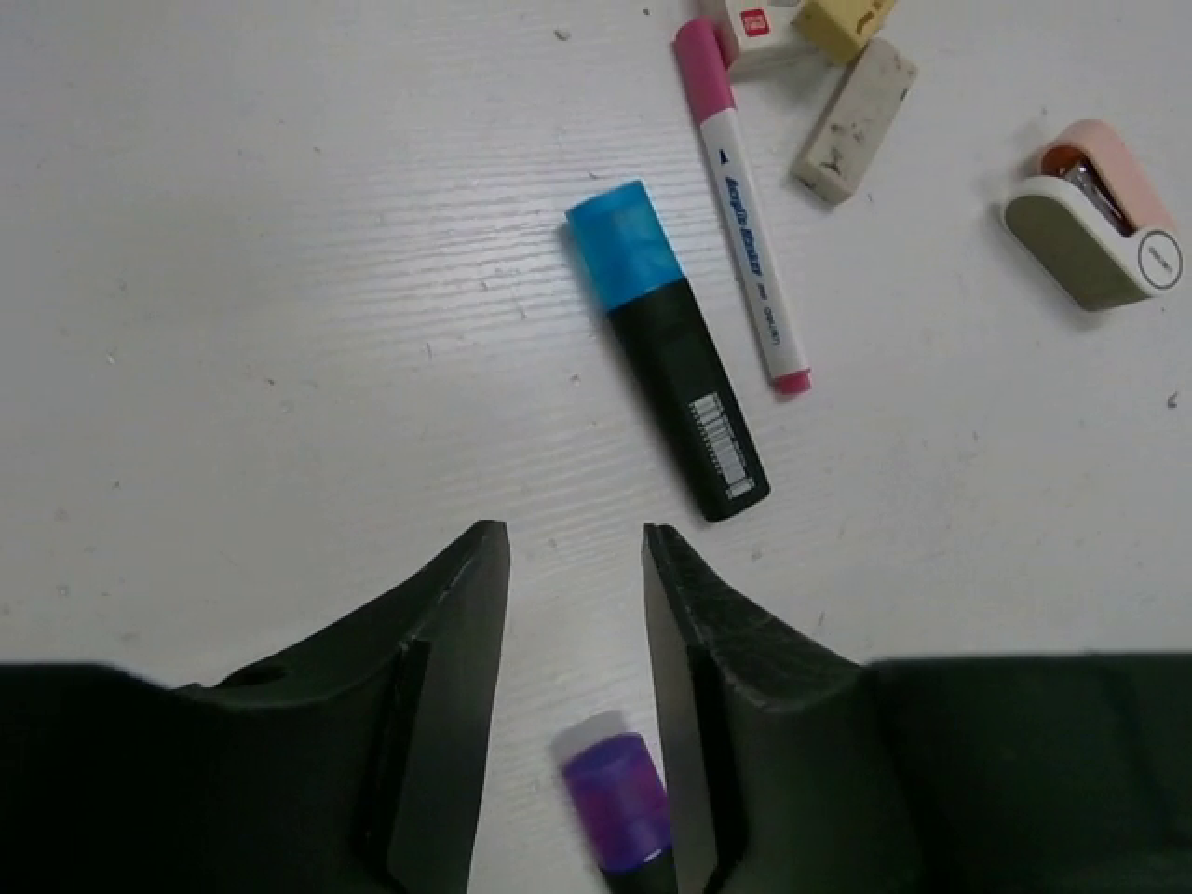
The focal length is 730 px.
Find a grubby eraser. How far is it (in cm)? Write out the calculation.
Pixel: (833, 162)
Edge pixels: (816, 193), (897, 53)
Apparent size = sqrt((897 - 816)^2 + (193 - 53)^2) = 162 px
Actual size: about 5.5 cm
Depth = focal length * actual size / apparent size = 730 * 5.5 / 162 = 24.8 cm
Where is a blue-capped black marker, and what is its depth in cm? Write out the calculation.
Pixel: (643, 289)
Edge pixels: (600, 197), (744, 509)
Apparent size = sqrt((744 - 600)^2 + (509 - 197)^2) = 344 px
Actual size: about 10.4 cm
Depth = focal length * actual size / apparent size = 730 * 10.4 / 344 = 22.1 cm
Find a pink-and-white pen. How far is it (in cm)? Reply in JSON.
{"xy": [701, 64], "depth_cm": 22.8}
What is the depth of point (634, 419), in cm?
22.9
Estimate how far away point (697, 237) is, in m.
0.236
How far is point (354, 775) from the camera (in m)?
0.062
